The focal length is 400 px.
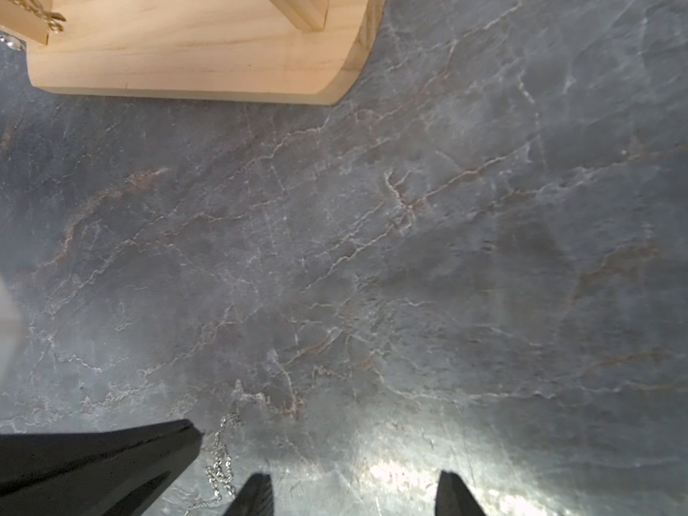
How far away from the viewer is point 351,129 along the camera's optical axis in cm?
16.1

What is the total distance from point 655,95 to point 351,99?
10.0 centimetres

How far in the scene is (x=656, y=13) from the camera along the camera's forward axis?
0.12 m

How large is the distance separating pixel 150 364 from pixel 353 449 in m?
0.13

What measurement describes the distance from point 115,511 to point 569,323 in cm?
15.2

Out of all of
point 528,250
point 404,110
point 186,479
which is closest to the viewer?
point 528,250

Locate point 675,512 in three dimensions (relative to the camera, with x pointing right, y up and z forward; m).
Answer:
(0.093, -0.066, 0.107)

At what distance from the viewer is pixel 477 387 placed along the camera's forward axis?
134mm

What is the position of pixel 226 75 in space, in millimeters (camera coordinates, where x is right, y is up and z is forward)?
(-52, 75, 180)

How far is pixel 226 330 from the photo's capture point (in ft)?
0.62

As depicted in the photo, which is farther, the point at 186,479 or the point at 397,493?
the point at 186,479

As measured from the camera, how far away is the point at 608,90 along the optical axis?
0.12m

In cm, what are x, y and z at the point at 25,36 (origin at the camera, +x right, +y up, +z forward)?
(-18.8, 12.1, 24.2)

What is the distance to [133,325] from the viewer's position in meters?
0.23

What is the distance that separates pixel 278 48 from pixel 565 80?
108mm

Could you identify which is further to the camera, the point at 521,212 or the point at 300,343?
the point at 300,343

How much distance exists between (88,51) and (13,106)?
4.80 inches

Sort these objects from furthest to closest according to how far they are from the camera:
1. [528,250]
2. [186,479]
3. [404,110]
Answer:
[186,479] → [404,110] → [528,250]

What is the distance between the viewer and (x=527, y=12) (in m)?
0.13

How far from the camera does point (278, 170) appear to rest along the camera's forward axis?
0.586 ft

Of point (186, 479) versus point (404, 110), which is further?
point (186, 479)

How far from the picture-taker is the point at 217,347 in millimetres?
193

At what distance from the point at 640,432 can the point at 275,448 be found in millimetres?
135
